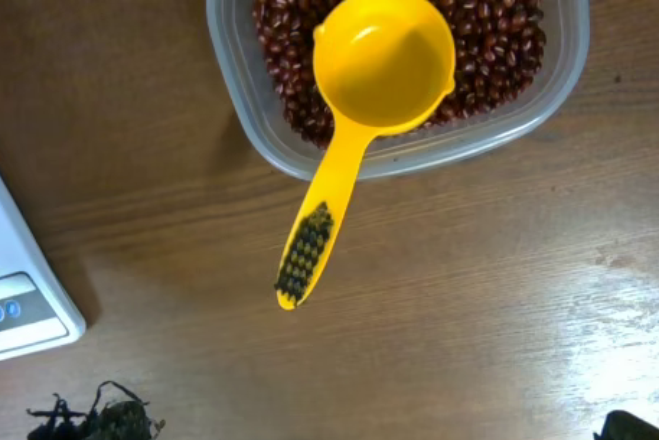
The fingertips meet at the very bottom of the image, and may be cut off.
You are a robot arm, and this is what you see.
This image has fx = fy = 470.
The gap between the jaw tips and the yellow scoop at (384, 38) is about 7.3in.
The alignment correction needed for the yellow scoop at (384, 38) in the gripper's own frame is 0.1in to the right and 2.9in up.
